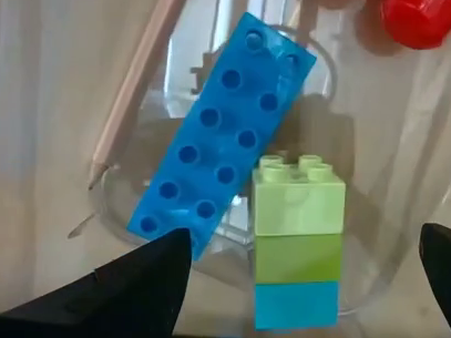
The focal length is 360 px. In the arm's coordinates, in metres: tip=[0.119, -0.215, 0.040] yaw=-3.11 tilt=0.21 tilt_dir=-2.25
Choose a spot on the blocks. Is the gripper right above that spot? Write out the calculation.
Blocks: pixel (296, 242)
Spot straight below the gripper: (302, 231)
Gap right in the image ≈ -0.002 m
Gap up in the image ≈ -0.004 m
Image right, in the arm's axes = (cos(yaw), sin(yaw)) = (cos(-3.11), sin(-3.11)) = (-1.000, -0.032)
Image up, in the arm's axes = (-sin(yaw), cos(yaw)) = (0.032, -1.000)
Move = gap right × image right + gap up × image up = -0.002 × (-1.000, -0.032) + (-0.004) × (0.032, -1.000) = (0.002, 0.004) m
Goal = tip + move = (0.119, -0.215) + (0.002, 0.004) = (0.121, -0.211) m
Distance to move = √(0.002² + 0.004²) = 0.004 m
Lined up (within 0.02 m)? 0.004 < 0.02, so yes
